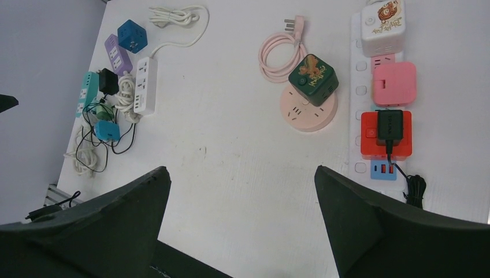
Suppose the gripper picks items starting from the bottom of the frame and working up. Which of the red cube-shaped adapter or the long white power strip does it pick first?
the red cube-shaped adapter
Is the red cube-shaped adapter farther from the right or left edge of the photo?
left
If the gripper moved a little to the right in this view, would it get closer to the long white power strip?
yes
